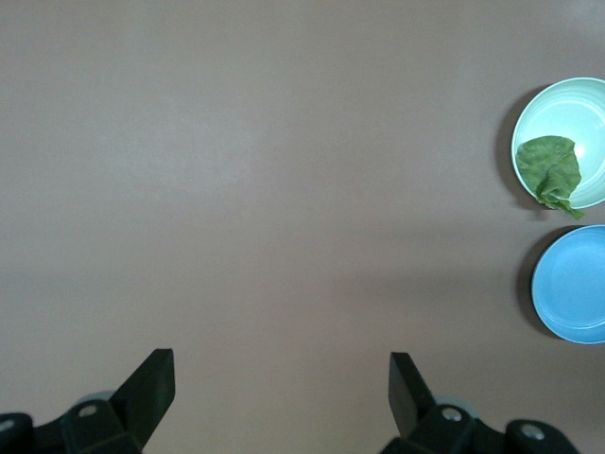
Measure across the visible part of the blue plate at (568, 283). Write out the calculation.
Real size ~ 17.9 cm
Edges: (568, 233), (568, 340)
Size in the image = 340 - 233 = 107 px
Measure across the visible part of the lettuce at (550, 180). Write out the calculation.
Real size ~ 11.5 cm
Edges: (542, 137), (556, 208)
Size in the image = sqrt((556 - 542)**2 + (208 - 137)**2) = 72 px
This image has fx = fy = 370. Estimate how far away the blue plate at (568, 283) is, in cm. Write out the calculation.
Depth = focal length * real size / size in the image = 370 * 17.9 / 107 = 61.9 cm
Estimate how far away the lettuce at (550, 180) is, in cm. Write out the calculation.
Depth = focal length * real size / size in the image = 370 * 11.5 / 72 = 59.1 cm
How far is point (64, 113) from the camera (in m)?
0.583
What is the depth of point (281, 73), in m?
0.573
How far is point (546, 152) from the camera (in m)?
0.577
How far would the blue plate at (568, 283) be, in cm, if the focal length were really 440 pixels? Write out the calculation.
Depth = focal length * real size / size in the image = 440 * 17.9 / 107 = 73.6 cm
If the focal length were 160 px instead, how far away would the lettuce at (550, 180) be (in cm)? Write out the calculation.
Depth = focal length * real size / size in the image = 160 * 11.5 / 72 = 25.6 cm
